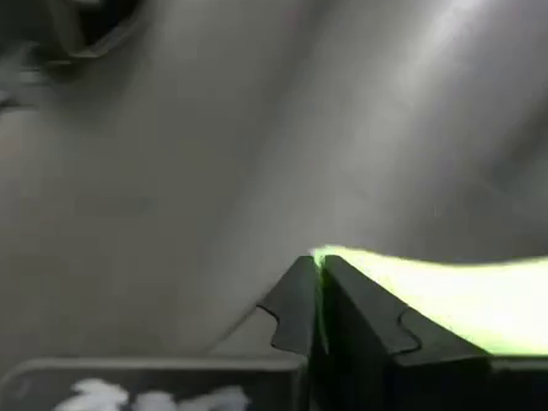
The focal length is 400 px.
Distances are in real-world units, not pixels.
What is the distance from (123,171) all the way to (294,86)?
8.2cm

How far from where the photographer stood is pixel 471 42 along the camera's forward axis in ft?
0.738

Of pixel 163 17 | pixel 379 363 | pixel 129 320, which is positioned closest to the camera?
pixel 379 363

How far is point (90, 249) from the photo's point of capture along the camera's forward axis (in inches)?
4.62

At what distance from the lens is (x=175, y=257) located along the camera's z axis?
0.407 ft

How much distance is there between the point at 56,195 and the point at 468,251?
0.488ft

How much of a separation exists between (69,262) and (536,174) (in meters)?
0.200

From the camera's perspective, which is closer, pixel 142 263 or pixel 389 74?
pixel 142 263

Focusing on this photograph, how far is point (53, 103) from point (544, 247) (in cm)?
19.9

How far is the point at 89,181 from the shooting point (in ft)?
0.415

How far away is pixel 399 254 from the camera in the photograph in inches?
5.83

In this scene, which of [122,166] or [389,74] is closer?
[122,166]

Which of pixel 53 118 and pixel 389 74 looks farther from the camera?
pixel 389 74

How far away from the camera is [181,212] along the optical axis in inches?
5.16

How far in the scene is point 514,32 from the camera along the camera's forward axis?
0.791 feet

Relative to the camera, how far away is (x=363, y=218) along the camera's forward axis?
15.1 cm

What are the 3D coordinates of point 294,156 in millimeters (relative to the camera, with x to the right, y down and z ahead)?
(8, -19, 155)

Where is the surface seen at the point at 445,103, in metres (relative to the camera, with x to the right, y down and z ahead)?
(0.084, -0.050, 0.195)

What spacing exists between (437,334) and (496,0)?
0.882ft

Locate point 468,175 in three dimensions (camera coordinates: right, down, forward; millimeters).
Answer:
(86, -13, 177)

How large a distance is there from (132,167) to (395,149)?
0.107m

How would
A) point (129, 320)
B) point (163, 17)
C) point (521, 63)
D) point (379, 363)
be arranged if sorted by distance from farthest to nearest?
point (521, 63)
point (163, 17)
point (129, 320)
point (379, 363)

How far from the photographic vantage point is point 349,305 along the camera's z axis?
77mm
